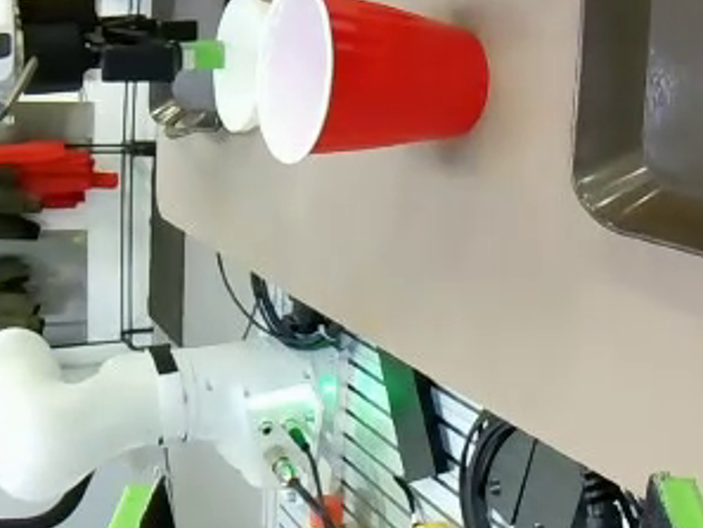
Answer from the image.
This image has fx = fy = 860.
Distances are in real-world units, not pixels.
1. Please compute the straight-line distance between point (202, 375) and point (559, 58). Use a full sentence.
The estimated distance from point (559, 58) to point (202, 375) is 67 cm.
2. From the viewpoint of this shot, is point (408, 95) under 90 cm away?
yes
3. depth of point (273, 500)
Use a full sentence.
Point (273, 500) appears at a camera distance of 117 cm.
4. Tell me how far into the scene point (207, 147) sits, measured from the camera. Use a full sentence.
The camera sees point (207, 147) at a depth of 92 cm.
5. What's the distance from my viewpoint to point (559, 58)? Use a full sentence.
Point (559, 58) lies at roughly 41 cm from the camera.
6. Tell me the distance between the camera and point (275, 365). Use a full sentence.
The photo places point (275, 365) at a depth of 99 cm.
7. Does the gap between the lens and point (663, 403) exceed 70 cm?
no
